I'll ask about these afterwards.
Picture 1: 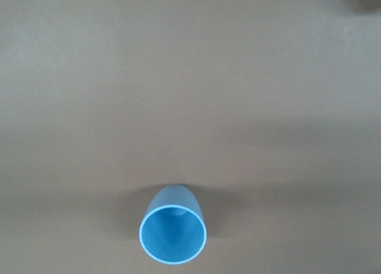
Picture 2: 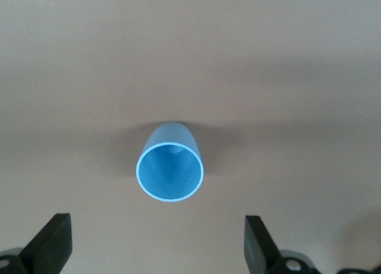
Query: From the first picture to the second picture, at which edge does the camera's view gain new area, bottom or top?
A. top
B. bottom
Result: B.
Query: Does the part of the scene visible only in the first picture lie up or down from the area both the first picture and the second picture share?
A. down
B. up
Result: B.
